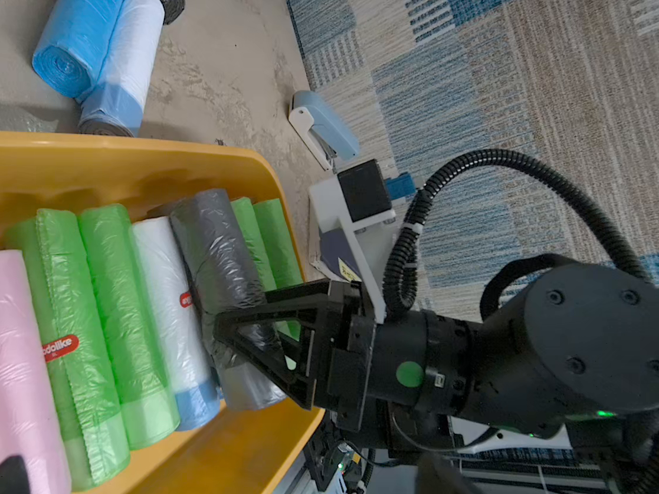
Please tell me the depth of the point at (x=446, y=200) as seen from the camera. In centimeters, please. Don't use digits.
Seventy-eight centimetres.
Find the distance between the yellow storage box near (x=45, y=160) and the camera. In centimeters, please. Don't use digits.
Eighteen centimetres.
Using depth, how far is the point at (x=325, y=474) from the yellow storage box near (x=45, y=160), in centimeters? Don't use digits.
Forty-five centimetres.
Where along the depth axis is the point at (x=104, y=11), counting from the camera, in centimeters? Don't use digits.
Twenty-seven centimetres.
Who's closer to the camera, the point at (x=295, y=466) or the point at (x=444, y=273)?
The point at (x=295, y=466).
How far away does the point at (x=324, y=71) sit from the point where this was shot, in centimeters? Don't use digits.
Seventy-nine centimetres.
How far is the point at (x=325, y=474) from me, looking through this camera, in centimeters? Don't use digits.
Forty-nine centimetres.
